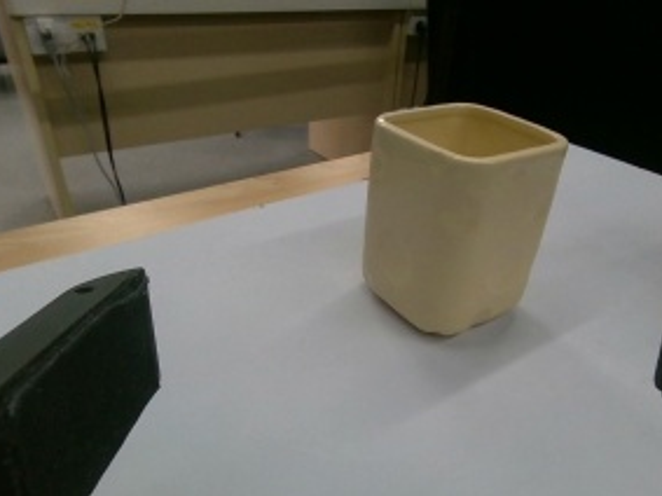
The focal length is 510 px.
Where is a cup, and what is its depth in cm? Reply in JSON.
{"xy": [459, 211], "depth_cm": 24.6}
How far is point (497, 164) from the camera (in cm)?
23.4
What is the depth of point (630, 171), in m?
0.534
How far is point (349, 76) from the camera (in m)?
1.746
